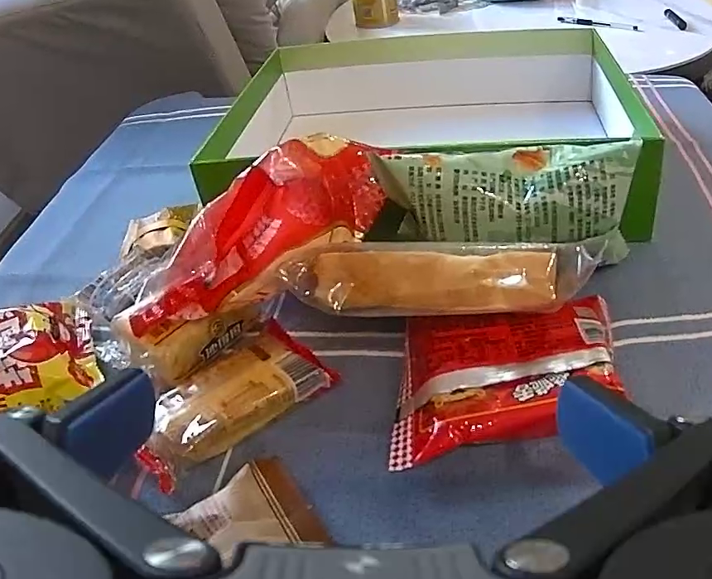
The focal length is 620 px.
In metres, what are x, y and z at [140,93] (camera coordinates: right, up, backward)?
(-0.278, 0.247, -0.725)

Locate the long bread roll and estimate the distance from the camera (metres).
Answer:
(435, 280), 0.260 metres

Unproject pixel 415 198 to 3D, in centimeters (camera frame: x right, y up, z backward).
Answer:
(2.8, 4.3, -29.0)

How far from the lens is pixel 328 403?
285mm

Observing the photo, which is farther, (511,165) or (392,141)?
(392,141)

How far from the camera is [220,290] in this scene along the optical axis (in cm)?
27.4

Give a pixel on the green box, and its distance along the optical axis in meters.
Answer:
[633, 118], 0.335 meters

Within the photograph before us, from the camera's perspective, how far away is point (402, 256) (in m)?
0.265

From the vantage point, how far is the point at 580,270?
0.245 metres

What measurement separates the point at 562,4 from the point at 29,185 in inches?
40.12

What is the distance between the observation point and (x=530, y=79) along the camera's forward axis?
18.62 inches

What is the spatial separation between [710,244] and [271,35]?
68.4cm

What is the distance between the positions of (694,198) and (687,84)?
19.8 centimetres

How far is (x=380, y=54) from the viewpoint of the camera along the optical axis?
475 millimetres

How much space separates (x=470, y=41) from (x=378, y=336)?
277 millimetres

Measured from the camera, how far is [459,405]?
8.75 inches

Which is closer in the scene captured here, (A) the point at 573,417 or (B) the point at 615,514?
(B) the point at 615,514

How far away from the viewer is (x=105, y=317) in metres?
0.336

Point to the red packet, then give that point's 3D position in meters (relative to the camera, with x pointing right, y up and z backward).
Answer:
(259, 243), at (-0.041, 0.019, -0.258)

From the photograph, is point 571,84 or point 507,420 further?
point 571,84
